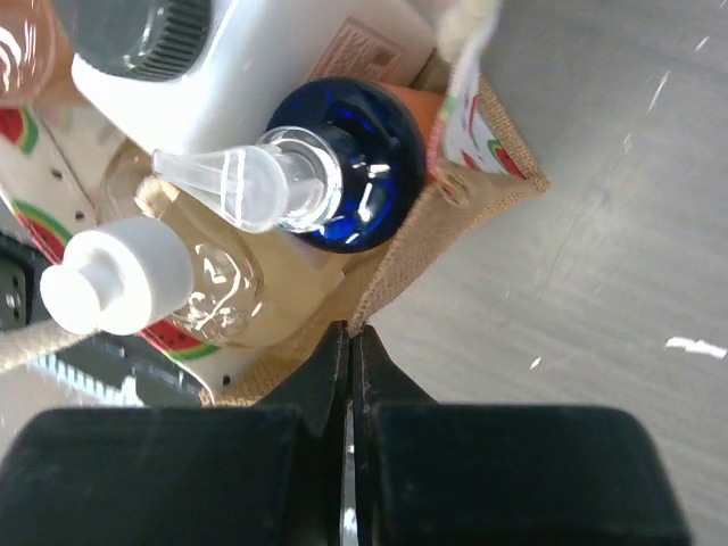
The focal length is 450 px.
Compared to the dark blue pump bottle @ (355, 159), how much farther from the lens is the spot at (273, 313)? Estimated 3.8cm.
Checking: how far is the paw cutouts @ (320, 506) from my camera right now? I can't see the paw cutouts here.
